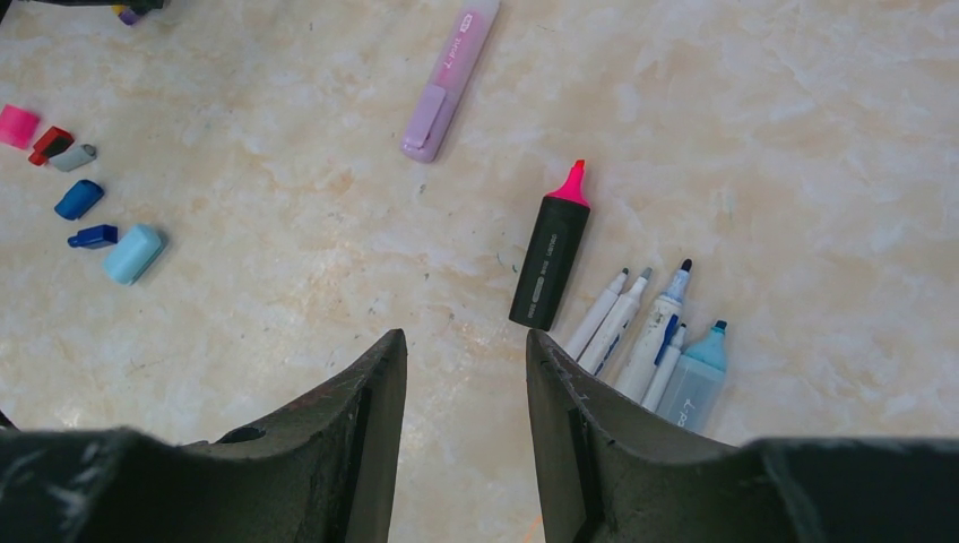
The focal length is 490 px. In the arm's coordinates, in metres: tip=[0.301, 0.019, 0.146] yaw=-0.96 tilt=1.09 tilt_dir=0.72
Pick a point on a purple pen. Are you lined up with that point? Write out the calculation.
Purple pen: pixel (441, 95)
Going straight down, the gripper lands at: (520, 360)
Offset right in the picture ~ -0.043 m
Offset up in the picture ~ 0.160 m
Picture right, in the arm's axes = (cos(yaw), sin(yaw)) = (cos(-0.96), sin(-0.96)) = (0.574, -0.819)
Picture up, in the arm's axes = (-sin(yaw), cos(yaw)) = (0.819, 0.574)
Move = offset right * picture right + offset up * picture up = -0.043 * (0.574, -0.819) + 0.160 * (0.819, 0.574) = (0.106, 0.127) m
Goal = tip + move = (0.301, 0.019) + (0.106, 0.127) = (0.407, 0.146) m
Distance to move = sqrt(0.106**2 + 0.127**2) = 0.165 m
Lined up (within 0.02 m)? 0.165 >= 0.02, so no
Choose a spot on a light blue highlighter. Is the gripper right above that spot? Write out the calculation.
Light blue highlighter: pixel (135, 253)
Going straight down, the gripper lands at: (520, 360)
Offset right in the picture ~ -0.263 m
Offset up in the picture ~ 0.073 m
Picture right, in the arm's axes = (cos(yaw), sin(yaw)) = (cos(-0.96), sin(-0.96)) = (0.574, -0.819)
Picture up, in the arm's axes = (-sin(yaw), cos(yaw)) = (0.819, 0.574)
Move = offset right * picture right + offset up * picture up = -0.263 * (0.574, -0.819) + 0.073 * (0.819, 0.574) = (-0.091, 0.257) m
Goal = tip + move = (0.301, 0.019) + (-0.091, 0.257) = (0.210, 0.276) m
Distance to move = sqrt((-0.091)**2 + 0.257**2) = 0.273 m
Lined up (within 0.02 m)? 0.273 >= 0.02, so no
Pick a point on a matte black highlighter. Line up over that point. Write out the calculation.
Matte black highlighter: pixel (564, 208)
Going straight down, the gripper lands at: (520, 360)
Offset right in the picture ~ 0.029 m
Offset up in the picture ~ 0.081 m
Picture right, in the arm's axes = (cos(yaw), sin(yaw)) = (cos(-0.96), sin(-0.96)) = (0.574, -0.819)
Picture up, in the arm's axes = (-sin(yaw), cos(yaw)) = (0.819, 0.574)
Move = offset right * picture right + offset up * picture up = 0.029 * (0.574, -0.819) + 0.081 * (0.819, 0.574) = (0.083, 0.023) m
Goal = tip + move = (0.301, 0.019) + (0.083, 0.023) = (0.384, 0.042) m
Distance to move = sqrt(0.083**2 + 0.023**2) = 0.086 m
Lined up already (within 0.02 m)? 0.086 >= 0.02, so no
